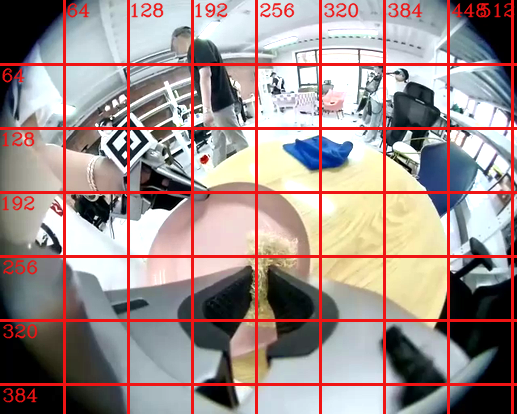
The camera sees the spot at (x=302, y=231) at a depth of one hundred fifty-six millimetres.
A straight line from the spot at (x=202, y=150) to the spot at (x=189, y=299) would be three thousand two hundred forty millimetres long.
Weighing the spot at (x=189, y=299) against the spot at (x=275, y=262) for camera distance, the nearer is the spot at (x=189, y=299).
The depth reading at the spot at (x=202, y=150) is two thousand six hundred twenty-two millimetres.
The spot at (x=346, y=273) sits one hundred twenty-four millimetres from the camera.
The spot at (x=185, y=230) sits two hundred eight millimetres from the camera.
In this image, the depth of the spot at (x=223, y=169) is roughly three hundred thirty-two millimetres.
